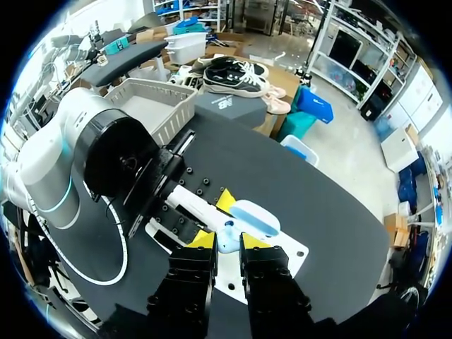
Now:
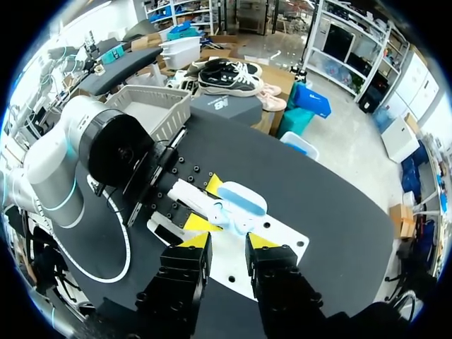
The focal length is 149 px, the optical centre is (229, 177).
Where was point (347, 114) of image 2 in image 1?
[348, 120]
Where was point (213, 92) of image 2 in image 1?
[218, 90]
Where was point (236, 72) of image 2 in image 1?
[243, 72]
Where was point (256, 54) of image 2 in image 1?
[261, 54]
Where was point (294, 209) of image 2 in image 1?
[296, 219]
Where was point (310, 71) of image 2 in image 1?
[314, 75]
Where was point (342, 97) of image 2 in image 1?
[345, 103]
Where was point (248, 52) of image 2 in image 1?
[253, 52]
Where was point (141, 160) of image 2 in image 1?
[144, 168]
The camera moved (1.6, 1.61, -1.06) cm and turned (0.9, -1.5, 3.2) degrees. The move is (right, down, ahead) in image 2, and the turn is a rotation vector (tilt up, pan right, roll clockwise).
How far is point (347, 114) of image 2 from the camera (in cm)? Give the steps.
Same point in image 1: (348, 120)
Lens distortion: too large to triangulate
Depth by eye ≈ 156.2 cm
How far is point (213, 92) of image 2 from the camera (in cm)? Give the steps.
Same point in image 1: (218, 90)
Lens distortion: too large to triangulate
Depth by eye ≈ 59.0 cm
